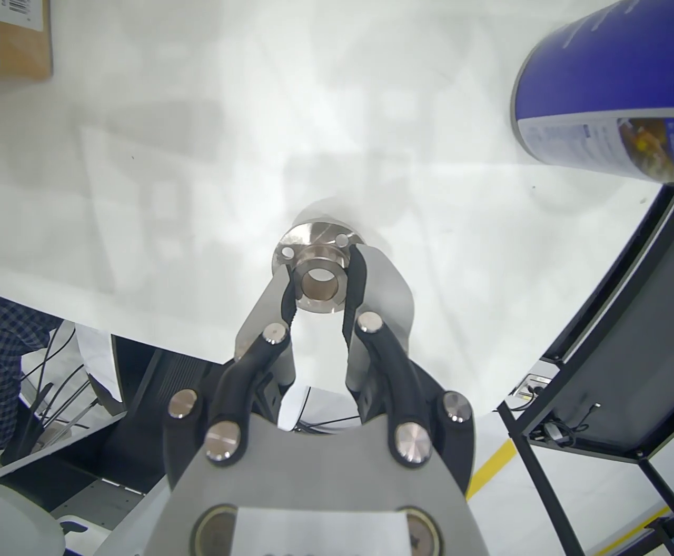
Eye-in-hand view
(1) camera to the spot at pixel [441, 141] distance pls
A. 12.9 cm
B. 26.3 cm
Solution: A
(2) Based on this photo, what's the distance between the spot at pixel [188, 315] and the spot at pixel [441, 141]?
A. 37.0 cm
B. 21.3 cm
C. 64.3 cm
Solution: B
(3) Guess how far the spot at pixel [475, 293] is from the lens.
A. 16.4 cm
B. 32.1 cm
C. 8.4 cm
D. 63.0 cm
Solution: A
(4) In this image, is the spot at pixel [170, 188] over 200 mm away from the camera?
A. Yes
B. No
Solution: B
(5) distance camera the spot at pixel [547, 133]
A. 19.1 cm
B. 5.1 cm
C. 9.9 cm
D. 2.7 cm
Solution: C
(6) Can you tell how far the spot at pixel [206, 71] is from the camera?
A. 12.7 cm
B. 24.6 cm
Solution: A
